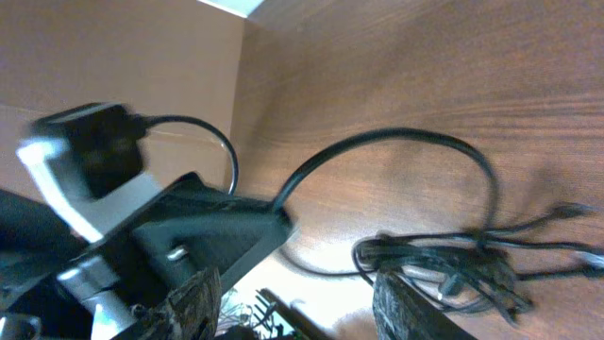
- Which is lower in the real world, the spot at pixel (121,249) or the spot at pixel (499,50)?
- Of the spot at pixel (121,249) and the spot at pixel (499,50), the spot at pixel (499,50) is lower.
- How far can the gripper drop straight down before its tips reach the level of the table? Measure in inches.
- To bring its tips level with the table, the hand must descend 10.6 inches.
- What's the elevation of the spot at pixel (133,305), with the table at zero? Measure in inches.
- Measured up from the table, the spot at pixel (133,305) is at 12.0 inches.
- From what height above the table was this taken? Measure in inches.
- The lens's height over the table is 12.7 inches.
